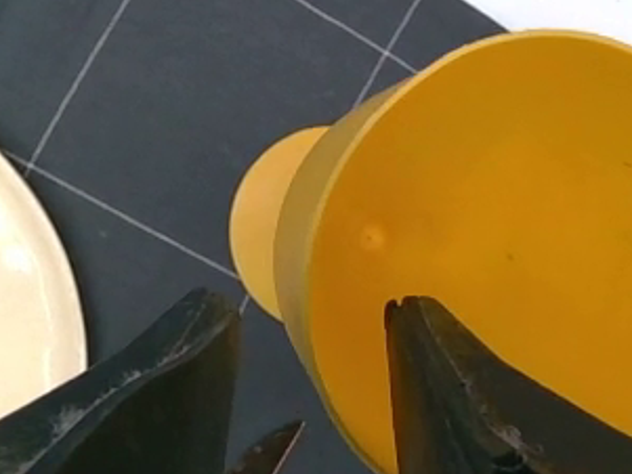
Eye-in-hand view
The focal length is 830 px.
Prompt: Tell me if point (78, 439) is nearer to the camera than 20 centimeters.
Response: yes

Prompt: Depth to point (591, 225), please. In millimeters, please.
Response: 164 millimeters

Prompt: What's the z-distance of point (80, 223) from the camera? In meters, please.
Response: 0.280 meters

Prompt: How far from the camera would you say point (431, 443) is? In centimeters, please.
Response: 9.8 centimeters

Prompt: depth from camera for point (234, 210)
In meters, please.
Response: 0.290 meters

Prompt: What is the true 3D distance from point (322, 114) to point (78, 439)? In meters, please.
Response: 0.227 meters

